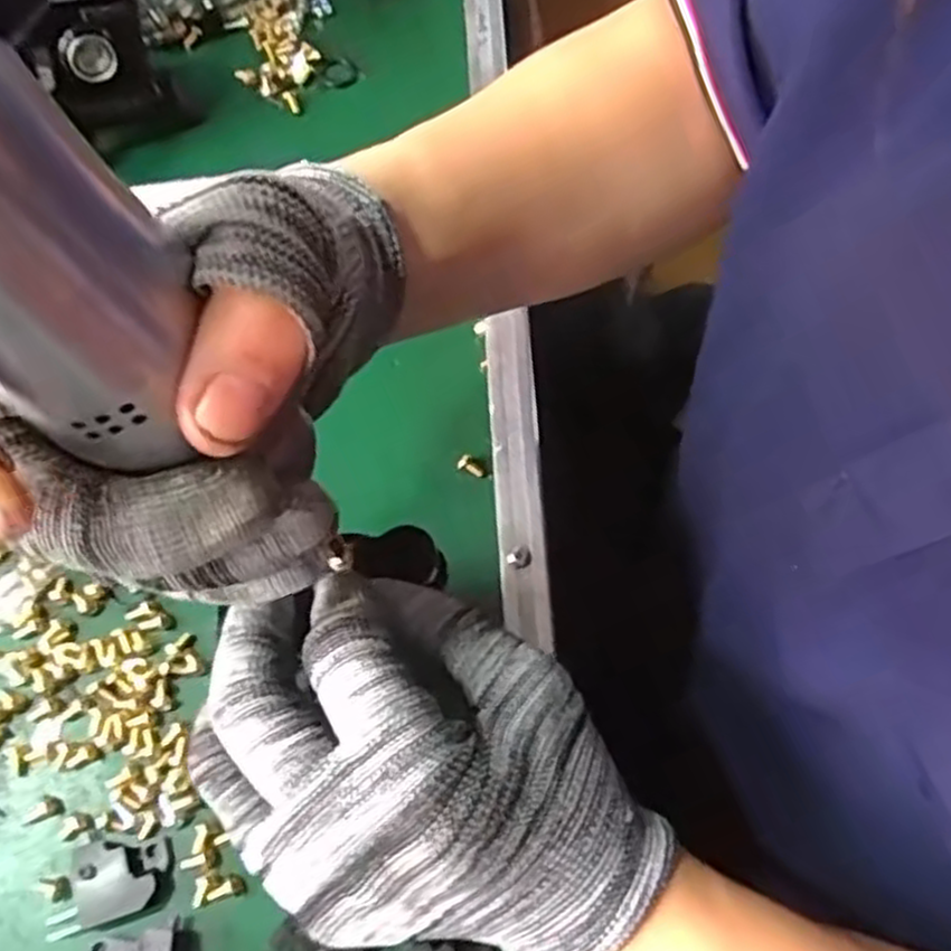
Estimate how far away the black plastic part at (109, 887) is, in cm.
27.4
